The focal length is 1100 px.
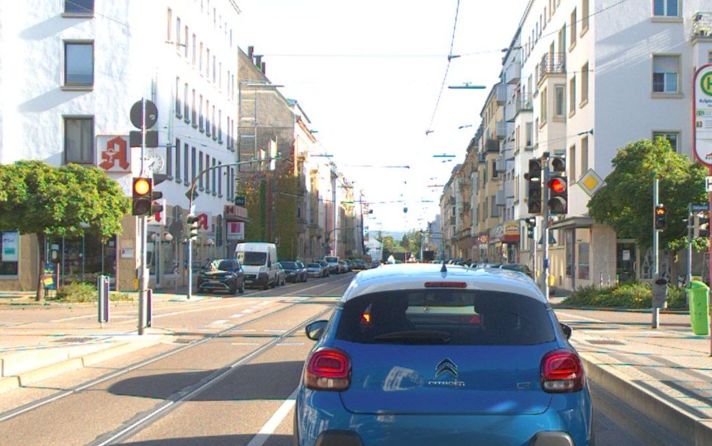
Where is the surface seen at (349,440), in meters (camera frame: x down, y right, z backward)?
(1.11, -0.03, -5.87)

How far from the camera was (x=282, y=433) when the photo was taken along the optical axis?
377 inches

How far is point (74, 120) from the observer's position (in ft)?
162

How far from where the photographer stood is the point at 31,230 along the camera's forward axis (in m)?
40.0

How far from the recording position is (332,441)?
572 centimetres

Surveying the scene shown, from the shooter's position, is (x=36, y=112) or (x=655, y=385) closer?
(x=655, y=385)

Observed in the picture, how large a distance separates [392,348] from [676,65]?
148ft

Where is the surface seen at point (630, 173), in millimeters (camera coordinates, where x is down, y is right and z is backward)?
(-1721, 9981, -39392)

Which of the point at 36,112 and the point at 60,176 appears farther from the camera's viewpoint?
the point at 36,112

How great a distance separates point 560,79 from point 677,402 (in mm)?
48652

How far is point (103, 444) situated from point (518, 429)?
15.9 feet

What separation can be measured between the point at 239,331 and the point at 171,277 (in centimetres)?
3151

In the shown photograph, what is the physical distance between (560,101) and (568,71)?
1.89 m

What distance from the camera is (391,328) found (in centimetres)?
589

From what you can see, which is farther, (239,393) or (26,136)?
(26,136)

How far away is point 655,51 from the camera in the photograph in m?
47.8

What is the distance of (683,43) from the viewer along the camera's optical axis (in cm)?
4776

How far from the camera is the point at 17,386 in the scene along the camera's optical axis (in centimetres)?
1327

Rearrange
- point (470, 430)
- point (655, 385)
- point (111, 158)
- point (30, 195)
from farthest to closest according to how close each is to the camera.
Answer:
point (111, 158), point (30, 195), point (655, 385), point (470, 430)

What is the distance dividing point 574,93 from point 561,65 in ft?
11.9

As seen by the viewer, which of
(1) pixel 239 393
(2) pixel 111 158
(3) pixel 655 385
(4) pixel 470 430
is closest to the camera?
(4) pixel 470 430

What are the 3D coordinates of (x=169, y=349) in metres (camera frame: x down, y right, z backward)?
(2.11, -3.23, -19.40)

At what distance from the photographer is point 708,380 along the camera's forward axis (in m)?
10.9
